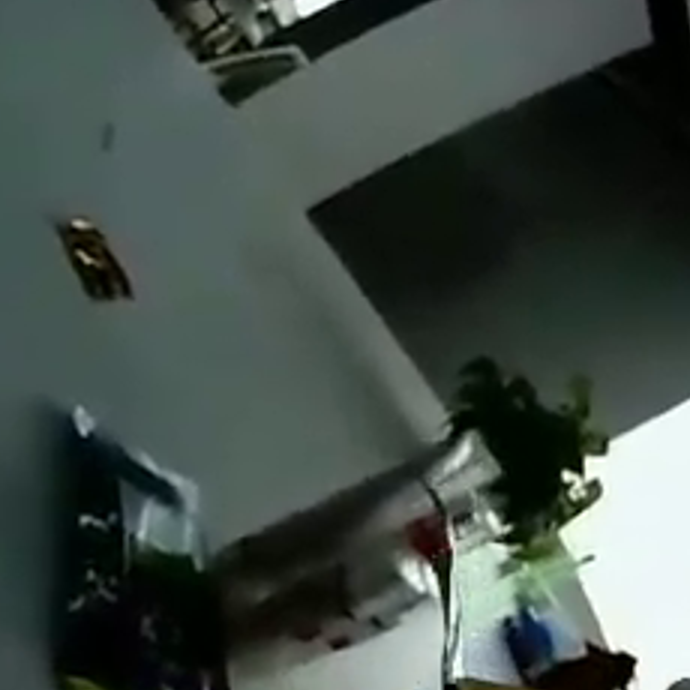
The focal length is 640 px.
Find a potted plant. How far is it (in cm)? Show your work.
Position in the image: (544, 445)
Edge pixels: (507, 545), (539, 395)
Size in the image = √((539 − 507)² + (545 − 395)²) = 153 px
Physical size ≈ 28.6 cm
Depth = focal length × physical size ÷ size in the image = 640 × 28.6 ÷ 153 = 119.6 cm
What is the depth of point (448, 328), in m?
3.245
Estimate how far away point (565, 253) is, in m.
3.245
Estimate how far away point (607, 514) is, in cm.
259.4
